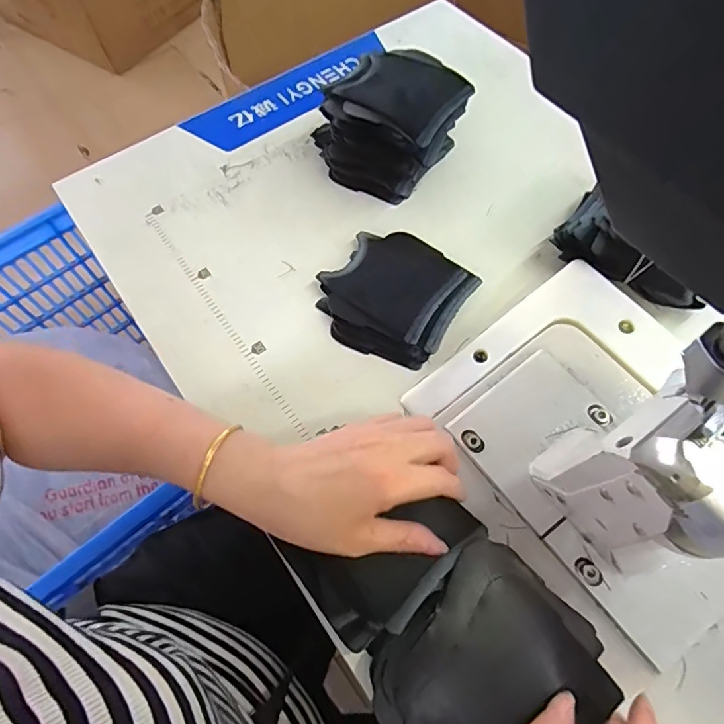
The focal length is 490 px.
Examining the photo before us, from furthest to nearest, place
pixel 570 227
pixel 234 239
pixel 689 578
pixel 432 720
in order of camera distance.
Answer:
pixel 234 239
pixel 570 227
pixel 689 578
pixel 432 720

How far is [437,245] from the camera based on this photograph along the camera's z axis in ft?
1.532

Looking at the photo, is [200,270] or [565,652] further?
[200,270]

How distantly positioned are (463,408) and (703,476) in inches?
8.03

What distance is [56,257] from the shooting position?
751 millimetres

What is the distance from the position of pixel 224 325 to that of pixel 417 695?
12.48 inches

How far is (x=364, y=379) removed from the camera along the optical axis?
1.358ft

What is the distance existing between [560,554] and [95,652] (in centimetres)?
27.8

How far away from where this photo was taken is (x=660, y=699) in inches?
11.89

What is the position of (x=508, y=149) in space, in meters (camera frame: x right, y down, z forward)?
(0.159, -0.230, 0.535)

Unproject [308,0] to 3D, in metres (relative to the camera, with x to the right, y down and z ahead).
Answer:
(-0.108, -0.725, 0.992)

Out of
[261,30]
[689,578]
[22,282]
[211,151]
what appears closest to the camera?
[689,578]

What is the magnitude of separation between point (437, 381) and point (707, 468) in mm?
229

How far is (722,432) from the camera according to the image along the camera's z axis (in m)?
0.191

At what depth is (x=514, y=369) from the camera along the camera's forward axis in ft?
1.282

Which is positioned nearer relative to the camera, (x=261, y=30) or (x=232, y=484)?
(x=232, y=484)

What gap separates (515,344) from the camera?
405 millimetres

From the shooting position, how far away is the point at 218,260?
471mm

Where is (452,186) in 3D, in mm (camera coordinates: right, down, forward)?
(94, -180, 509)

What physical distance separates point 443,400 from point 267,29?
0.922m

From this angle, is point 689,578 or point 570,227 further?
point 570,227

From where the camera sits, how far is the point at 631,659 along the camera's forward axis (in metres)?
0.311

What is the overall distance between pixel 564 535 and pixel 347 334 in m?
0.225
